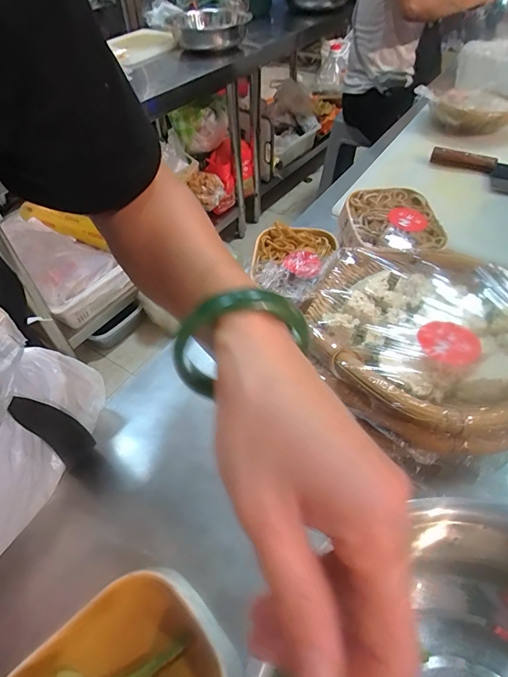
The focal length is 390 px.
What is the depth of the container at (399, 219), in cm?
53.9
